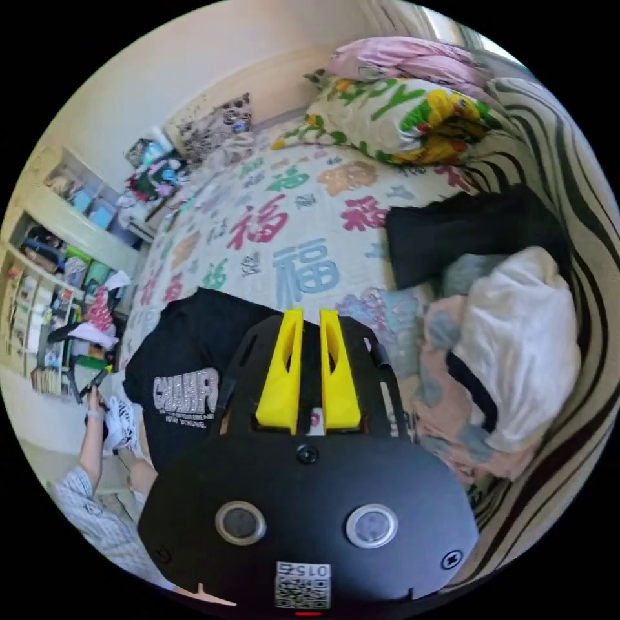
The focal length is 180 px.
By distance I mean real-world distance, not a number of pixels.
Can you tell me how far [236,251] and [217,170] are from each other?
2.922ft

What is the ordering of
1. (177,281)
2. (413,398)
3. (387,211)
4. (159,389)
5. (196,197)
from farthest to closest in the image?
1. (196,197)
2. (177,281)
3. (159,389)
4. (387,211)
5. (413,398)

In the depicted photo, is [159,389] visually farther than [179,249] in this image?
No

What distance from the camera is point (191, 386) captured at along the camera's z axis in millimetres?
390

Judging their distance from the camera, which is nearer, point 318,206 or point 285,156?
point 318,206

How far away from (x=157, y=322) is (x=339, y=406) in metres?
0.757

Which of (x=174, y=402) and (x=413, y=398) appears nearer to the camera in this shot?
(x=413, y=398)

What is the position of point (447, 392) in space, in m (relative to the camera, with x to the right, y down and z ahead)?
(0.190, 0.107, 0.201)

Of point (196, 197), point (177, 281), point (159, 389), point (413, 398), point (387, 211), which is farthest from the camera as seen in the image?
point (196, 197)

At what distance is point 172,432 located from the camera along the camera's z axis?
0.377 m

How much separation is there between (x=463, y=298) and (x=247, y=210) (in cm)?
65.1

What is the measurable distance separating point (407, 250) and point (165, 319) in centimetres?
70.6

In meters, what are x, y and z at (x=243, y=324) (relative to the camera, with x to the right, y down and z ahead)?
(-0.148, 0.018, 0.377)

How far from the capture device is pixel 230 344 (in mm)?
374

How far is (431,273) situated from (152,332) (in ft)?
2.766

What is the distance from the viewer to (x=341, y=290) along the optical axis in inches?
13.74

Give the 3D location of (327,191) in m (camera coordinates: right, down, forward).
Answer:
(0.046, -0.363, 0.457)

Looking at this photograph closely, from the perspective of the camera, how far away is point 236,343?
14.56 inches

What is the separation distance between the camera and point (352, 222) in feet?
1.293

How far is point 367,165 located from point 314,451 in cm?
69.5

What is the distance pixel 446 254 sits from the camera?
244mm

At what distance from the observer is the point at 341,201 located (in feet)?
1.402

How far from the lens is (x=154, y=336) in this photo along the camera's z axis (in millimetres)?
503
